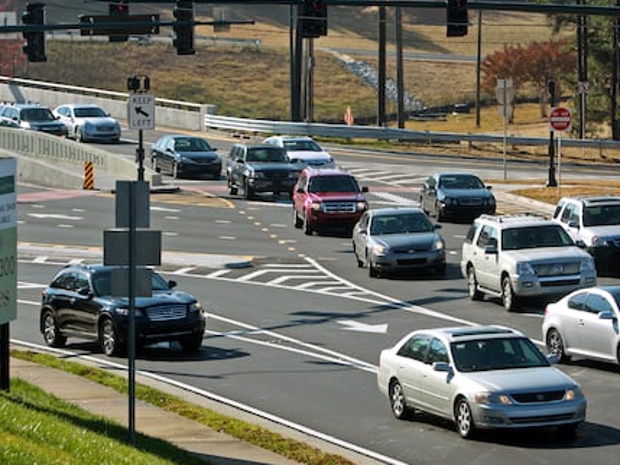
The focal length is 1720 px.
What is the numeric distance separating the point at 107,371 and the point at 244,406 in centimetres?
373

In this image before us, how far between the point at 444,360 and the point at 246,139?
5668cm

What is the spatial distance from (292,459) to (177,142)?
4492 centimetres

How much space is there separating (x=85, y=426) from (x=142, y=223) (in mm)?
2437

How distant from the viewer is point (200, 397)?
79.4 feet

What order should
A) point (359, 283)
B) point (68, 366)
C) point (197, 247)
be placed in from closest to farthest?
point (68, 366) < point (359, 283) < point (197, 247)

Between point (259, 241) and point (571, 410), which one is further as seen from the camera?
point (259, 241)

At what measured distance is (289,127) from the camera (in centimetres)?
7920

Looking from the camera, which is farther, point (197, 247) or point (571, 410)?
point (197, 247)

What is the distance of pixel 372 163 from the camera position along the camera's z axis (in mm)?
69711

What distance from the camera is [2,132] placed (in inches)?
2702

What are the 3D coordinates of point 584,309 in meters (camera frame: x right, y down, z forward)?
(4.17, 1.17, 26.10)

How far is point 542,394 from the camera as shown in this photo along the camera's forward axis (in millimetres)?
20559

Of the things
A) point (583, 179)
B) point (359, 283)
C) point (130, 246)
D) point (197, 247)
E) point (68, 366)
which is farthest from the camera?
point (583, 179)

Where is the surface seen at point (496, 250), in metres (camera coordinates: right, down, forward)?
(3.55, 0.34, 32.70)

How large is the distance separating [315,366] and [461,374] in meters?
5.90

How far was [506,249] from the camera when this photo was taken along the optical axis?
32603 millimetres

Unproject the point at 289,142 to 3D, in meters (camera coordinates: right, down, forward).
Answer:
(-0.71, -3.19, 60.76)

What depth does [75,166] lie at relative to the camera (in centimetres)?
6526

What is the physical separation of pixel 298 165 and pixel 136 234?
125 feet

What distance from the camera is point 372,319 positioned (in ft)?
104

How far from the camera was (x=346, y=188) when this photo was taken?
46.7 metres

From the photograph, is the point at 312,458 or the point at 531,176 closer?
the point at 312,458
